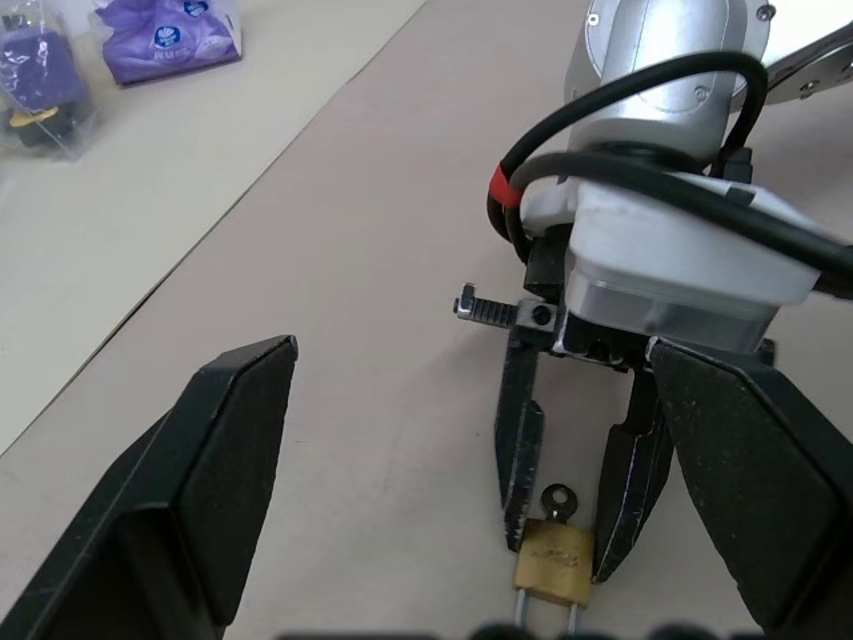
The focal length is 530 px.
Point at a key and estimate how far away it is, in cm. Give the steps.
Position in the image: (555, 554)
Edge pixels: (518, 552), (592, 563)
Apparent size = sqrt((592 - 518)^2 + (563 - 552)^2) = 75 px
Actual size: about 2.4 cm
Depth = focal length * actual size / apparent size = 530 * 2.4 / 75 = 17.0 cm
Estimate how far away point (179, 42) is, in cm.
45.5
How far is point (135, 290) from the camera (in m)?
0.28
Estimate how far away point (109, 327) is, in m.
0.27
